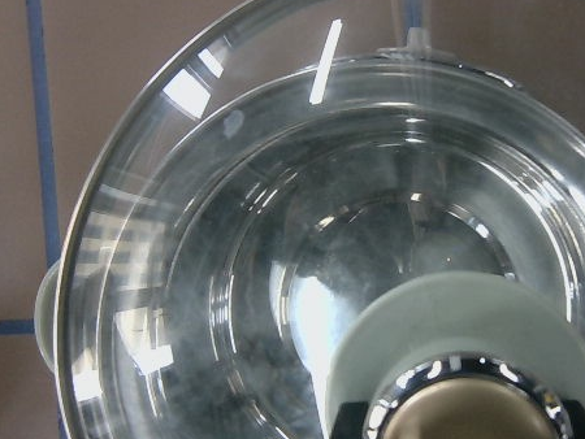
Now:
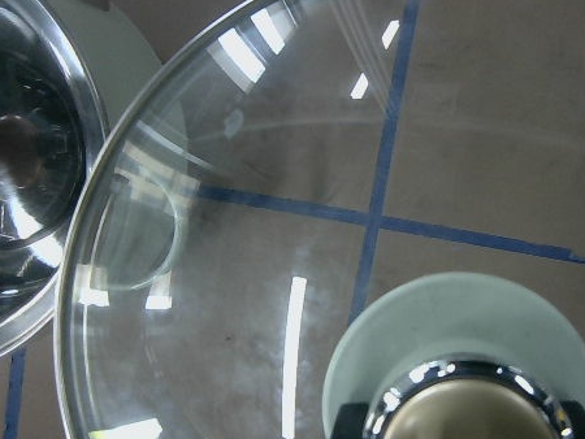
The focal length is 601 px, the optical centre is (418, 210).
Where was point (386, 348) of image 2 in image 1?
moved
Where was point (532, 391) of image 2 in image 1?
moved
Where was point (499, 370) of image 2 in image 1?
moved
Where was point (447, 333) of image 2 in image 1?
moved
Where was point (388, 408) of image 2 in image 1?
moved
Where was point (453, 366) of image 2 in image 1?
moved
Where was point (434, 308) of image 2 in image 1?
moved
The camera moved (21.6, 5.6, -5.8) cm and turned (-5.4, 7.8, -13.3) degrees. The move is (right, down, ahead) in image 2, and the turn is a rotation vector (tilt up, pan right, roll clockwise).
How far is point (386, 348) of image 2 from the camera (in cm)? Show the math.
In image 1: it moved, so can't triangulate
Depth by eye ≈ 14.7 cm
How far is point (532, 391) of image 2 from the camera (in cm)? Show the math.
In image 1: it moved, so can't triangulate
Depth by eye ≈ 12.8 cm
